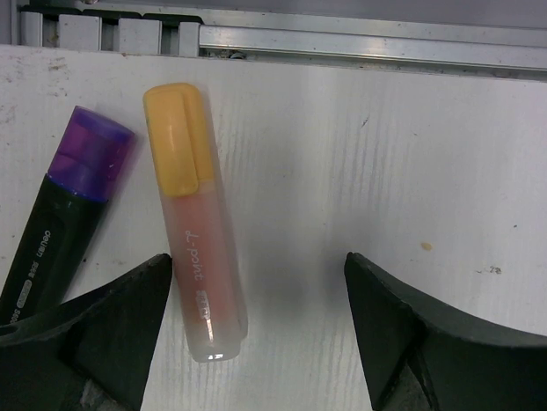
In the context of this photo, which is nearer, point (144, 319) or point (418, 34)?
point (144, 319)

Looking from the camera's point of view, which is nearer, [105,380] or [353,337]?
[105,380]

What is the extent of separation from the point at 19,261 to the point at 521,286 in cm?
21.7

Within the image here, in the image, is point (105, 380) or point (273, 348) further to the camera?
point (273, 348)

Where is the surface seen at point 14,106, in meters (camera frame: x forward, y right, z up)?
(0.156, -0.117, 0.045)

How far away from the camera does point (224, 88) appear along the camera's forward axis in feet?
0.484

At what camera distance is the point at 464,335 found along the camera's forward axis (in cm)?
6.7

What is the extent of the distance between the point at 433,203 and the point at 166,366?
0.143 metres

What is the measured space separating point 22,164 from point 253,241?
0.112 m

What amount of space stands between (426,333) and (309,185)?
0.280ft

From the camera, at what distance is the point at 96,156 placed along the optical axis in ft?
0.458

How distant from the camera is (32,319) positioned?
0.084 metres

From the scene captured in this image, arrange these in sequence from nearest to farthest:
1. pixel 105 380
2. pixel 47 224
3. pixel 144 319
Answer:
pixel 105 380 → pixel 144 319 → pixel 47 224

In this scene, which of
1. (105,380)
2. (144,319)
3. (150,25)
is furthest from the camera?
(150,25)

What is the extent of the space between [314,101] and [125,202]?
0.095 m

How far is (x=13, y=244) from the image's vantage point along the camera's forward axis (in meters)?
0.162

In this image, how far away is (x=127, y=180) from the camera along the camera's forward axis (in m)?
0.154

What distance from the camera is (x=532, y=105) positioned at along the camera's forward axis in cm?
13.8

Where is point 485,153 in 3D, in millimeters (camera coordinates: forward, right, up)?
(141, 90, 22)

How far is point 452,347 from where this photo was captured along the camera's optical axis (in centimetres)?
6.2

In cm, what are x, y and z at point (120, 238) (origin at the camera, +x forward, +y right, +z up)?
(15.7, -7.0, -1.5)

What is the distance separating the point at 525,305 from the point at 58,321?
174 mm

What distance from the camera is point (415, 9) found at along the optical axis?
0.570ft
